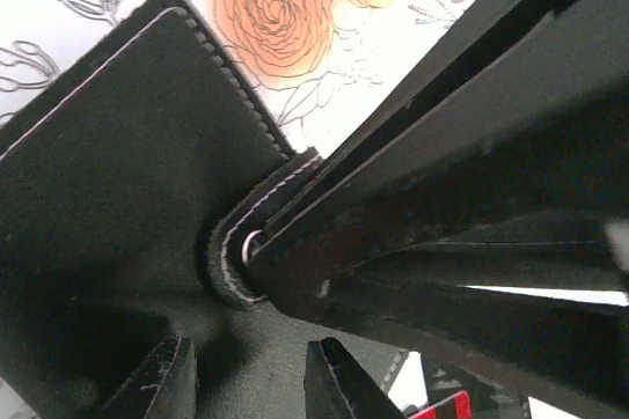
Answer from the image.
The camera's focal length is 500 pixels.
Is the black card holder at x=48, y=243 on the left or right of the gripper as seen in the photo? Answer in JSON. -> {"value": "left"}
